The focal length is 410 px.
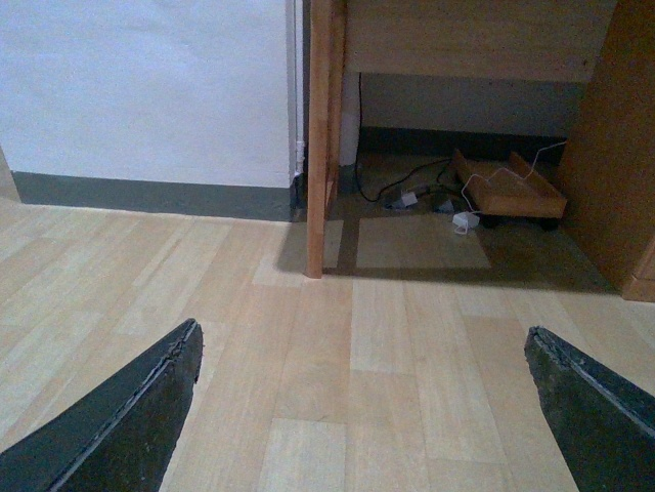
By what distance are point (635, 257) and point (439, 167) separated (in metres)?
0.846

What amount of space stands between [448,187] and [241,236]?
78.2 cm

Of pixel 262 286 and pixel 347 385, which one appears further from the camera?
pixel 262 286

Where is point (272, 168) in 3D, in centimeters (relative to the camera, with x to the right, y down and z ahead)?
(-15.5, -23.7, 116.7)

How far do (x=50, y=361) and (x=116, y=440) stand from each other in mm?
859

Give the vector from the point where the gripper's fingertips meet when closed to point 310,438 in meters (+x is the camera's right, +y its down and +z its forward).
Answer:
(-0.035, 0.270, 0.537)

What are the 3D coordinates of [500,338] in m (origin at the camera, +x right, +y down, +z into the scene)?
(0.361, 0.180, 0.846)

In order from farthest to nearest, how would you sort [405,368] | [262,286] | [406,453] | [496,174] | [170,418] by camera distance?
[496,174] > [262,286] > [405,368] > [406,453] > [170,418]

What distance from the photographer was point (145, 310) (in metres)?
0.881

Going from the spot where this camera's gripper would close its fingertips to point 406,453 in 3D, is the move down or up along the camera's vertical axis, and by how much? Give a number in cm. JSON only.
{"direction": "down", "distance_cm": 28.6}

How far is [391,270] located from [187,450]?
62.8 centimetres

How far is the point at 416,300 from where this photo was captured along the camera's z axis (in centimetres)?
94.5

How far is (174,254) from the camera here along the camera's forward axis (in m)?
1.068

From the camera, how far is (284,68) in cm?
102.9

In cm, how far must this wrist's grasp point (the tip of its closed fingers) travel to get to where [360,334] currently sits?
76.2

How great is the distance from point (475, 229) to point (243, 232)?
2.308ft

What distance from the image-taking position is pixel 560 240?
3.978 feet

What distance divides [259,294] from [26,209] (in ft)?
2.856

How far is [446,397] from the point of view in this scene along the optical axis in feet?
2.334

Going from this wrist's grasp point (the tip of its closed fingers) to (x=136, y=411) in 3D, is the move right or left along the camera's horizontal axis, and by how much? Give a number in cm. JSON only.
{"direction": "left", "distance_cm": 4.3}

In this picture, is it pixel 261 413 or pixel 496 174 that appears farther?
pixel 496 174

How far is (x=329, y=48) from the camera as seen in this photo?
740 millimetres

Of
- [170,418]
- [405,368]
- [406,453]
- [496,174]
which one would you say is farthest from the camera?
[496,174]

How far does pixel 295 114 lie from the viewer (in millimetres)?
1115

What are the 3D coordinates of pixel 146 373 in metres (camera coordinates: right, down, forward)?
(-0.034, 0.023, 0.077)

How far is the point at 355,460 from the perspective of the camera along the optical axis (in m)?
0.609

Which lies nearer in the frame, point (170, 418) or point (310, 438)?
point (170, 418)
